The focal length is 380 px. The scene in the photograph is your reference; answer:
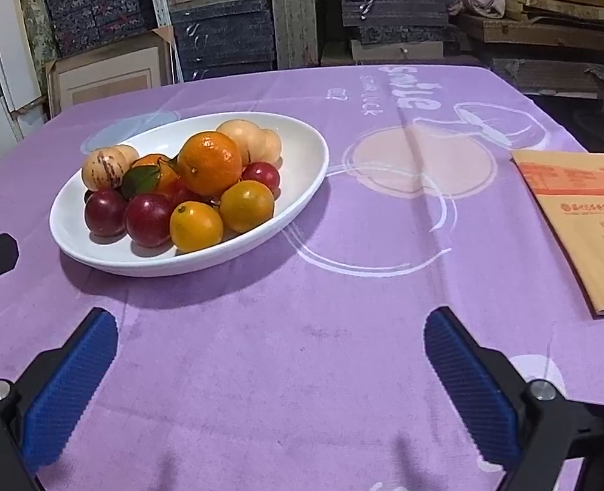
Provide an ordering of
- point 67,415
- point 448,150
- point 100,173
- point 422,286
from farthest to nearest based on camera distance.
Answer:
point 448,150
point 100,173
point 422,286
point 67,415

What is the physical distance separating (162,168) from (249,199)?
0.314 ft

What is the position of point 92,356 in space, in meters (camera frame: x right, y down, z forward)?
(-0.057, 0.032, 0.089)

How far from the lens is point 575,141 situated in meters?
0.369

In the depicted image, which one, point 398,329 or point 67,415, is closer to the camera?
point 67,415

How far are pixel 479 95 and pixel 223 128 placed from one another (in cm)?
42.7

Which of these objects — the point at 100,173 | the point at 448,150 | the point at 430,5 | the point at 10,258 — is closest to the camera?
the point at 10,258

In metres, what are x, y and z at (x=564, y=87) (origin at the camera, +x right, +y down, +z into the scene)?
(1.042, -0.573, 1.093)

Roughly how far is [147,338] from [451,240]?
22.2 centimetres

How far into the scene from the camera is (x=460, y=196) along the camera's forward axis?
30.6 centimetres

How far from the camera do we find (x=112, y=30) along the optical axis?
4.137 feet

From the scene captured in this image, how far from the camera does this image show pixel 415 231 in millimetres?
276

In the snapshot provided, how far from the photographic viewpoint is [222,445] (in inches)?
6.49

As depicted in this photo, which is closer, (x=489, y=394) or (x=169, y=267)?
(x=489, y=394)

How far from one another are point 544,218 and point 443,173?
0.108 meters

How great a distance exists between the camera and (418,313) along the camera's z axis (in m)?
0.218

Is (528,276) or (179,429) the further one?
(528,276)

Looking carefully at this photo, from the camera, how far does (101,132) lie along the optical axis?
21.02 inches

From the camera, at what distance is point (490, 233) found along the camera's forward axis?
0.265 meters

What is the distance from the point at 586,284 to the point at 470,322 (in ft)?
0.317

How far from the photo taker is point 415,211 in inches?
11.59

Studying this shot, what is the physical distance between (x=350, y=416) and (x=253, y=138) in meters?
0.212

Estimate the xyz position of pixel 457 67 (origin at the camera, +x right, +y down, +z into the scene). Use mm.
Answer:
(315, -340, 630)
